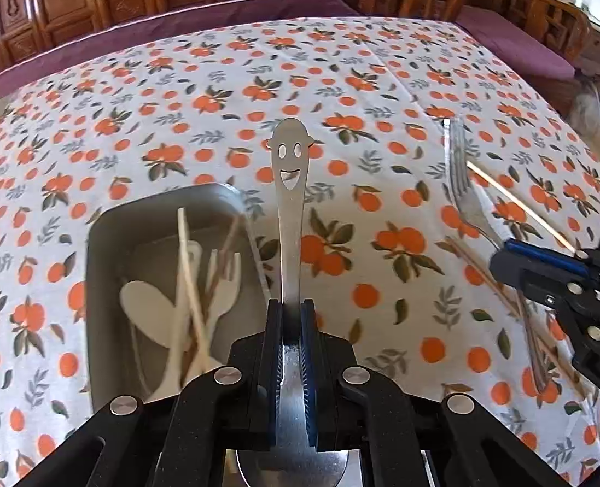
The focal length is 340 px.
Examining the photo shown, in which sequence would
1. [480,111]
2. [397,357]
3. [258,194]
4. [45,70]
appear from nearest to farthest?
[397,357]
[258,194]
[480,111]
[45,70]

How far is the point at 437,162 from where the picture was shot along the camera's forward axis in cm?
33.8

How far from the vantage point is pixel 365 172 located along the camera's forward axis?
326 mm

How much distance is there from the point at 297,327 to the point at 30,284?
0.951 feet

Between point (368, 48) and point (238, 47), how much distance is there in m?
0.218

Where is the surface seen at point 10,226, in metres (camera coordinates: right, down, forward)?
(-0.336, -0.015, 0.283)

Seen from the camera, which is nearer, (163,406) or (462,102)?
(163,406)

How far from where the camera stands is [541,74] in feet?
2.564

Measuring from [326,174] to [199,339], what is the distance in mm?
195

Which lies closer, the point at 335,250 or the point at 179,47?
the point at 335,250

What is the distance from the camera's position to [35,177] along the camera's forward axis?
323 mm

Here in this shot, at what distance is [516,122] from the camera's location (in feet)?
1.296

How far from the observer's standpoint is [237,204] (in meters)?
0.245

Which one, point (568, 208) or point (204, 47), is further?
point (204, 47)

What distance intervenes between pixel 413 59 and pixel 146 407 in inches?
22.79

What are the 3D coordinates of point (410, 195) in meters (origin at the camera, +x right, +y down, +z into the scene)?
(0.107, -0.046, 0.311)

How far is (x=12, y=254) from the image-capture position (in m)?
0.264

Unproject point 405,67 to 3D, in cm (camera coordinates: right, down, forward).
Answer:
(16.7, -27.3, 45.6)

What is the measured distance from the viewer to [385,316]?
0.246 metres

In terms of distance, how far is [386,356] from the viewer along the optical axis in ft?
0.753

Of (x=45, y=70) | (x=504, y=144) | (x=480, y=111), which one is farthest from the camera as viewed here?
(x=45, y=70)

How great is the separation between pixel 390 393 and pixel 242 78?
1.472ft
